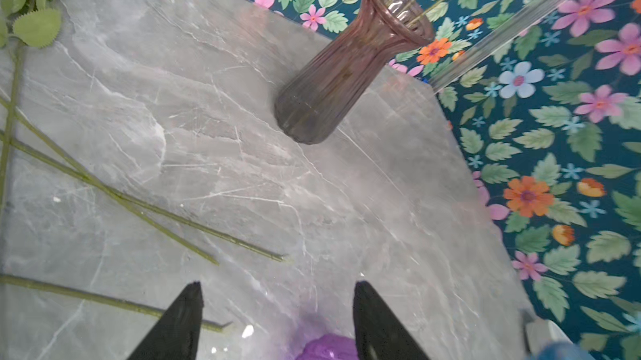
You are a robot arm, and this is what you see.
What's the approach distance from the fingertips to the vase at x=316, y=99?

around 29.5 cm

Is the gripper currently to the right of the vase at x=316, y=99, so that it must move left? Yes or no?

no

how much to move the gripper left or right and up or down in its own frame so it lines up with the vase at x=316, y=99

right: 4.5 cm; down: 3.0 cm

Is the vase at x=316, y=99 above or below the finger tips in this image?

above

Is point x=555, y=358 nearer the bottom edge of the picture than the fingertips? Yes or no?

yes

